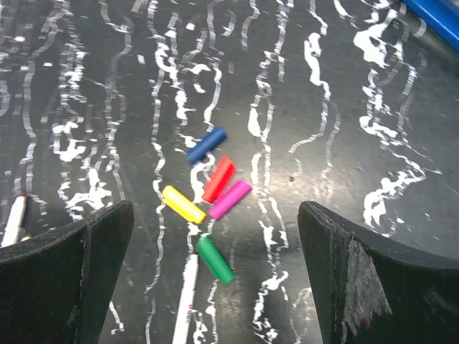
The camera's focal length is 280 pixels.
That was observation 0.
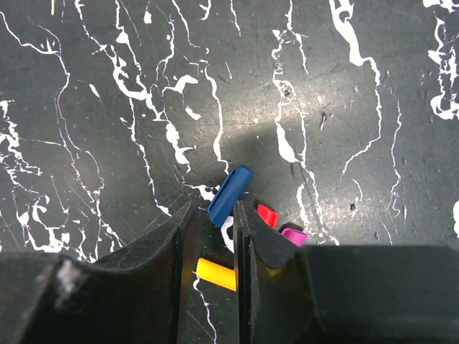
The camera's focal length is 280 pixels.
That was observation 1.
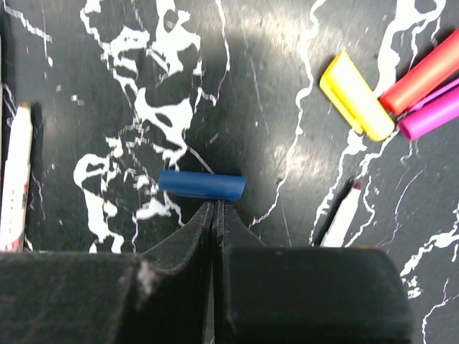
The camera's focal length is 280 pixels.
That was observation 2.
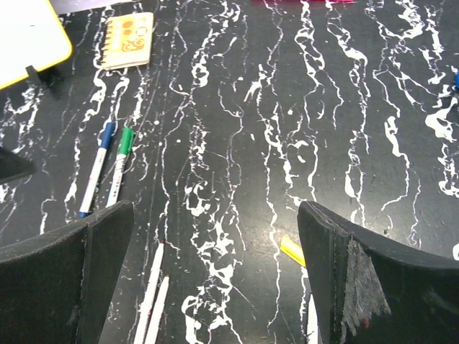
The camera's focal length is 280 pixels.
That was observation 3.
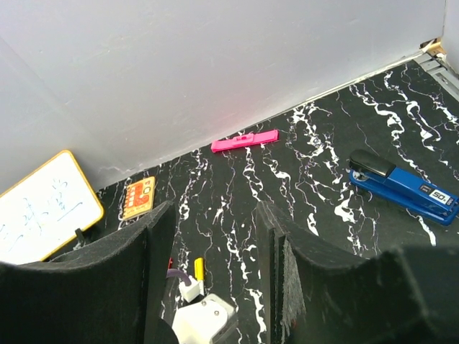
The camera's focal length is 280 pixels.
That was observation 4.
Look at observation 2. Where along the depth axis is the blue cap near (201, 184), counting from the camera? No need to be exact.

Maybe 13 centimetres.

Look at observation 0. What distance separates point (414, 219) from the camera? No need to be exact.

23 centimetres or so.

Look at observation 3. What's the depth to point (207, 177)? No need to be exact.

About 36 centimetres.

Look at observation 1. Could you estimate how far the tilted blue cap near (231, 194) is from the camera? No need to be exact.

Maybe 18 centimetres.

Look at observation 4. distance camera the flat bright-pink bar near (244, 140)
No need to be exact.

Around 63 centimetres.

